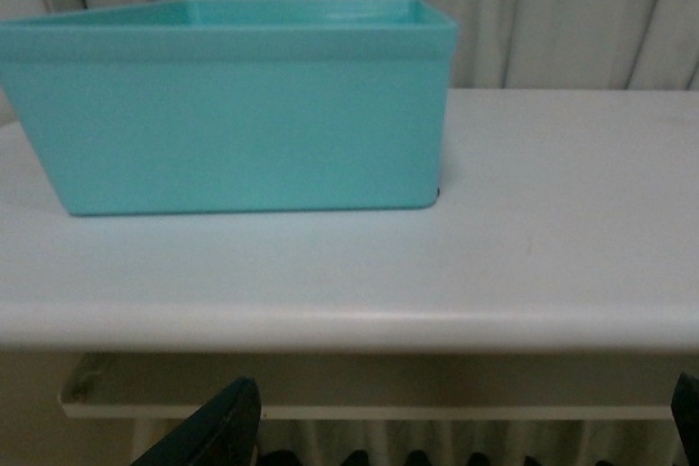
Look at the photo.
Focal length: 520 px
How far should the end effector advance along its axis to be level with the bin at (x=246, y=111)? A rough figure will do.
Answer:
That'd be 23 cm.
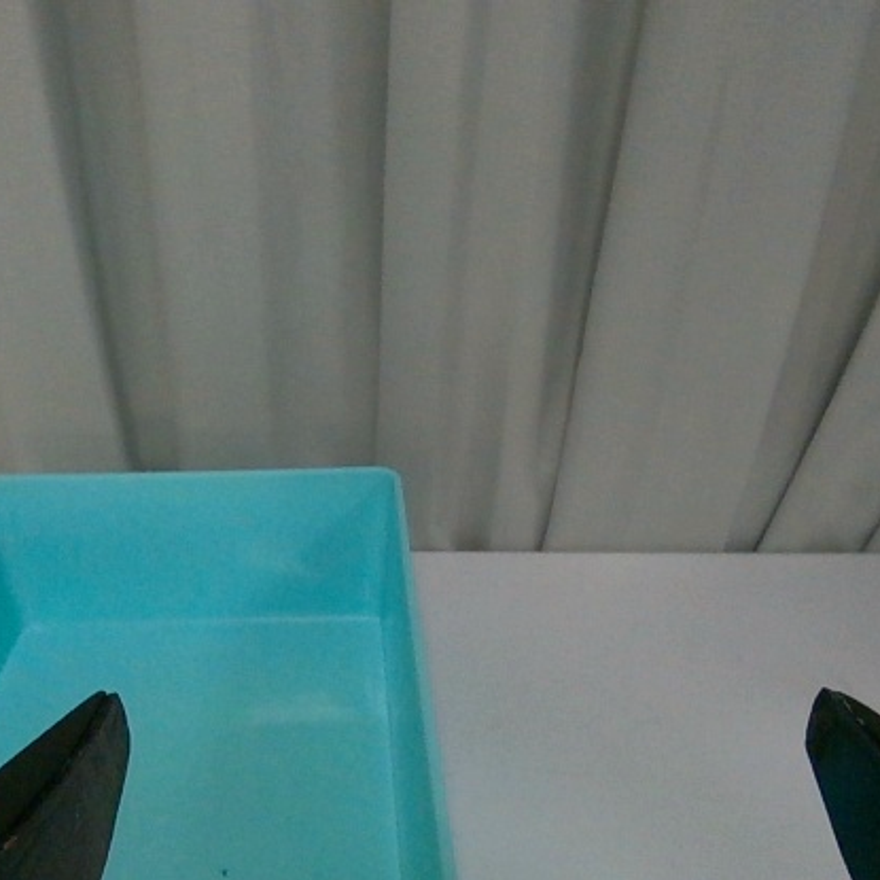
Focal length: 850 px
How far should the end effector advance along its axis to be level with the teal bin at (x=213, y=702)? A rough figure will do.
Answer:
That'd be 27 cm.
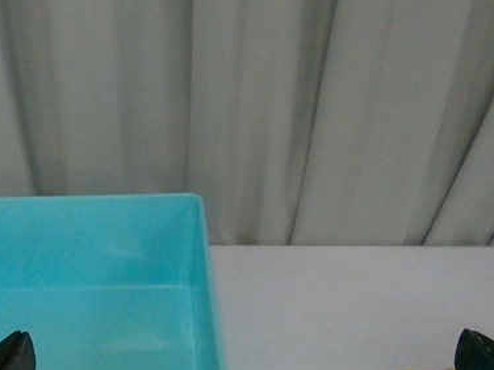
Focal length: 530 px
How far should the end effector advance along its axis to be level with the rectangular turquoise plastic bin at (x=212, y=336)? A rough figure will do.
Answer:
That'd be 17 cm.
